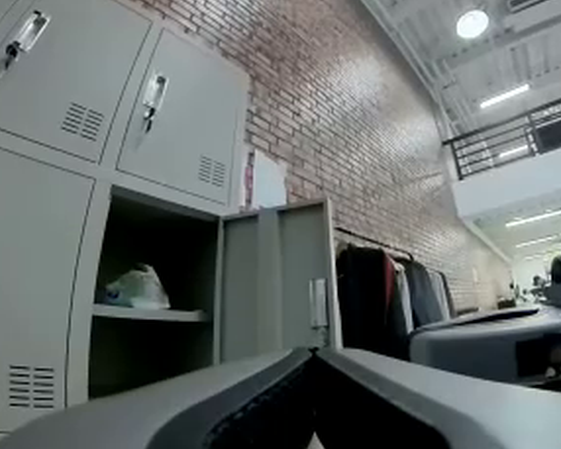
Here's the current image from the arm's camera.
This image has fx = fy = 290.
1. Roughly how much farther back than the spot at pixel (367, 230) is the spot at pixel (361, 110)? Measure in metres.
From the camera, the spot at pixel (361, 110) is more distant than the spot at pixel (367, 230) by 0.43 m.
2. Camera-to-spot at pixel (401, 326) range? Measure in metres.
The camera's distance to the spot at pixel (401, 326) comes out to 0.99 m.
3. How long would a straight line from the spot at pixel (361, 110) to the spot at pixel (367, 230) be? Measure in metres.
The real-world distance between the spot at pixel (361, 110) and the spot at pixel (367, 230) is approximately 1.15 m.
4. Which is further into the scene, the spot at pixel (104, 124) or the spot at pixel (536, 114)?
Of the spot at pixel (104, 124) and the spot at pixel (536, 114), the more distant from the viewpoint is the spot at pixel (536, 114).
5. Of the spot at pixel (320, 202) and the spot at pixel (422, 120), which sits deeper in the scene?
Between the spot at pixel (422, 120) and the spot at pixel (320, 202), the one that lies farther from the camera is the spot at pixel (422, 120).
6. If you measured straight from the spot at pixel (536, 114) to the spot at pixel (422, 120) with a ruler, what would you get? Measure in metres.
The actual distance between the spot at pixel (536, 114) and the spot at pixel (422, 120) is close to 2.20 m.
